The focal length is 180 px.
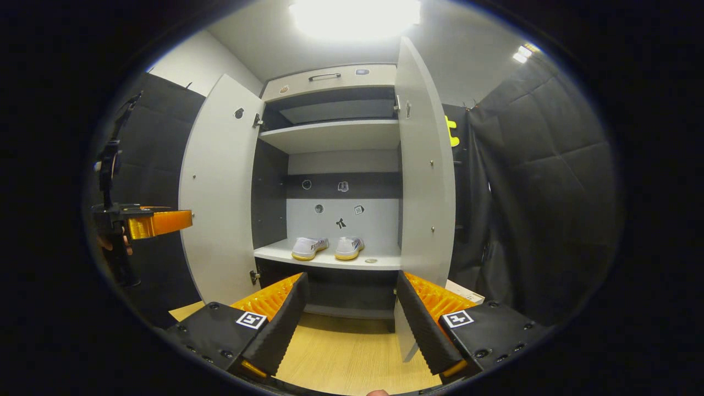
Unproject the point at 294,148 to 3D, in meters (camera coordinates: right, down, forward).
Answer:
(-0.242, -0.252, 0.666)

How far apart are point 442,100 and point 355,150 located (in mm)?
1008

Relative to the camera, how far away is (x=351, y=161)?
72.5 centimetres

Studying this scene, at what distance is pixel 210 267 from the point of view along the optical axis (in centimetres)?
29.9

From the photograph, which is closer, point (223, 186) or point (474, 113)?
point (223, 186)

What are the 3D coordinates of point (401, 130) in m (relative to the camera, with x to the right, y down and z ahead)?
(0.130, -0.219, 0.422)

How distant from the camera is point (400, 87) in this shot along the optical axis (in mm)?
362

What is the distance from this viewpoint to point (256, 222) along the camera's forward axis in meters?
0.52

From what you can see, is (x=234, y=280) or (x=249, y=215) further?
(x=249, y=215)

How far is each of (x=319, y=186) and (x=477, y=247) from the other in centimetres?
106.7

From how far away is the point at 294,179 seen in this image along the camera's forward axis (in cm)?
75.0

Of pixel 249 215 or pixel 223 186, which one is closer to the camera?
pixel 223 186

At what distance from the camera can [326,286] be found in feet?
1.98

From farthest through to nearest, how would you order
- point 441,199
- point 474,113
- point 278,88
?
point 474,113, point 278,88, point 441,199

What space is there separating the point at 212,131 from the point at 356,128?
0.42 meters

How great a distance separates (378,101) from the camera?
552mm

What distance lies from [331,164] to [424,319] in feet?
2.37

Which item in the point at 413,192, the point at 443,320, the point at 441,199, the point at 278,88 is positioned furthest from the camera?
the point at 278,88

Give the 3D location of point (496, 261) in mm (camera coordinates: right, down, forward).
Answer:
(891, 420, 759)

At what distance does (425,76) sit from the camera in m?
0.19

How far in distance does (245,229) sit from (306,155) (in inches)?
18.05

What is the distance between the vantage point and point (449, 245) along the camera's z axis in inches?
6.97

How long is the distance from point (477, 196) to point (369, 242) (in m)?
0.83
